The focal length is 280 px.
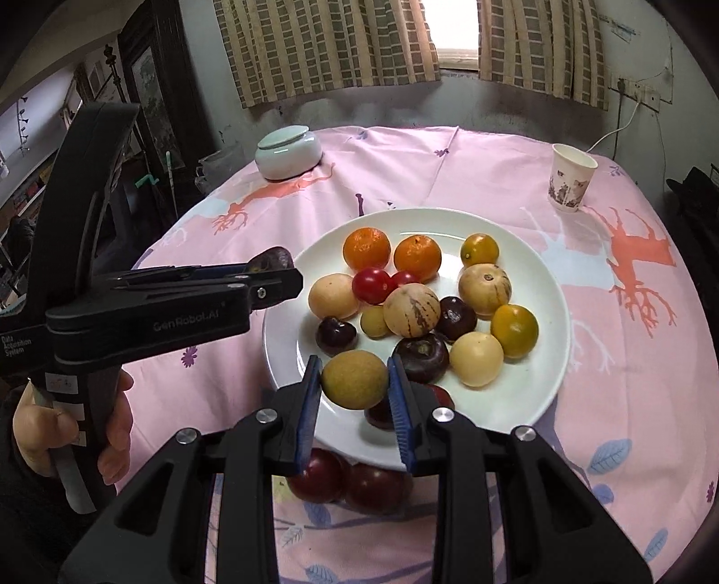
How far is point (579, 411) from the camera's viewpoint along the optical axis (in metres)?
0.15

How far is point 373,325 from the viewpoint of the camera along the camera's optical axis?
21.7cm

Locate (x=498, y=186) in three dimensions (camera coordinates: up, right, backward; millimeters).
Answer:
(163, 217, -359)

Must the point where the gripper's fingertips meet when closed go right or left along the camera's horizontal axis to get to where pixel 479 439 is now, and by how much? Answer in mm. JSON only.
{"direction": "right", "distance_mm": 33}

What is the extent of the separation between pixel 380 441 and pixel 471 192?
35.0cm

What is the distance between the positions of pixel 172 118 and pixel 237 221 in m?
1.37

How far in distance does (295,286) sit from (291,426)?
0.10 m

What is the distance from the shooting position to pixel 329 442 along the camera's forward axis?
15.1cm

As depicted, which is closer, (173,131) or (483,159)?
(483,159)

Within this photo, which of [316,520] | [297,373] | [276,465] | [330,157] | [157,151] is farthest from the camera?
[157,151]

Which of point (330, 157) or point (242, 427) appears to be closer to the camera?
point (242, 427)

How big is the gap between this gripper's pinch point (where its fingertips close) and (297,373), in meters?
0.10

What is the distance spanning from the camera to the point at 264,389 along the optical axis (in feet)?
0.73

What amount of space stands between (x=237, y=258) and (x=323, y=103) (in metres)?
1.03

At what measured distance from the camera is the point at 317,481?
13.9 cm

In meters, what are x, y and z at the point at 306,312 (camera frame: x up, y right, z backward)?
(-0.018, -0.046, -0.254)

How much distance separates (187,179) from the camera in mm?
1337

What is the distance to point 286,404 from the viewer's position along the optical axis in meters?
0.09

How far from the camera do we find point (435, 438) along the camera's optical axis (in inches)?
2.79

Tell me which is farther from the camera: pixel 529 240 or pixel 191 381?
pixel 529 240

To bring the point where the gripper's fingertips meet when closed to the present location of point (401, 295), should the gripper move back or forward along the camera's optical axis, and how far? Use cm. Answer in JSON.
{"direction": "forward", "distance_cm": 6.1}

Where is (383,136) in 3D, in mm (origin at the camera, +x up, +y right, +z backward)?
(355, 62, -552)

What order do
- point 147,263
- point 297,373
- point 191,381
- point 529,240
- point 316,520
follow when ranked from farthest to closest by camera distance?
1. point 147,263
2. point 529,240
3. point 191,381
4. point 297,373
5. point 316,520

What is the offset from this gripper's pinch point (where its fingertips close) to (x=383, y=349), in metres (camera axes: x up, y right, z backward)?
(-0.009, 0.021, -0.092)

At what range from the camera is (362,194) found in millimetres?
385

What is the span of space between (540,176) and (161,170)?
6.458 ft

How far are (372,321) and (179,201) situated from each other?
5.932ft
